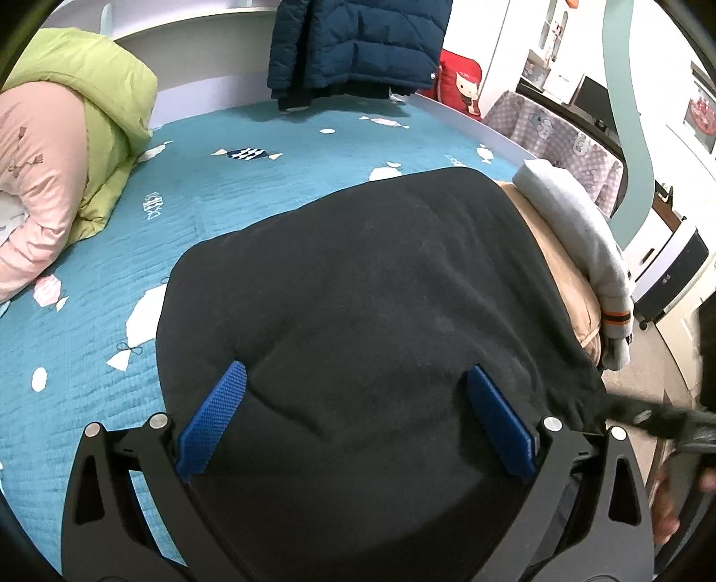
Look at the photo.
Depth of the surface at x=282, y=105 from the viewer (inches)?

28.0 inches

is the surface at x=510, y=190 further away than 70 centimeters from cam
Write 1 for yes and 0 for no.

0

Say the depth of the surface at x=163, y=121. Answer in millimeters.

668 millimeters

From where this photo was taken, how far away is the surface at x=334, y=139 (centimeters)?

66.9 centimeters

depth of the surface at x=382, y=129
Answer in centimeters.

78.3 centimeters

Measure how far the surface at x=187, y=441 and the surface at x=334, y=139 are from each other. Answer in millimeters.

756 millimeters

